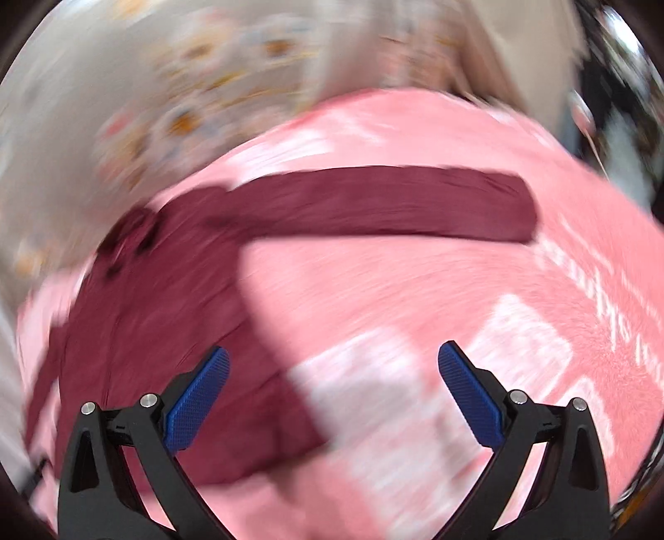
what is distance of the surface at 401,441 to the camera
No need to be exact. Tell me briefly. Estimated at 0.14m.
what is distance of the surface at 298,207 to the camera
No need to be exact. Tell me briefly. Estimated at 0.34m.
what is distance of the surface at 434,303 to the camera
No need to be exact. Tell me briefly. Estimated at 0.20m.
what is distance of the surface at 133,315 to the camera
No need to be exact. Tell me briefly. Estimated at 0.31m.
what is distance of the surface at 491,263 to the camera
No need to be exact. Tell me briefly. Estimated at 0.20m.
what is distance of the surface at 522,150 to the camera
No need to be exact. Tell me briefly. Estimated at 0.31m.
